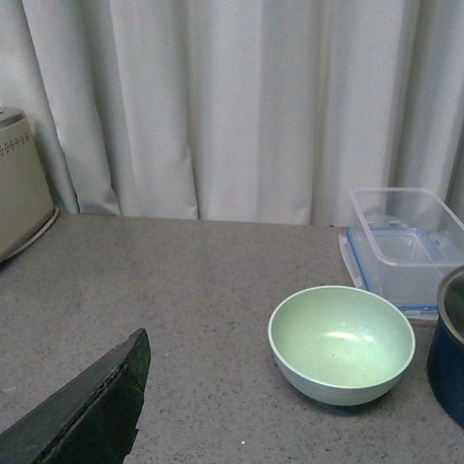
**Were the photo reflected across its vertical midline, where would the green bowl at pixel (342, 343) end up, right or left?
[1] right
[2] left**
[2] left

**Which way should the green bowl at pixel (342, 343) slide to reach the nearer side edge of the photo, right or left?
[1] left
[2] right**
[2] right

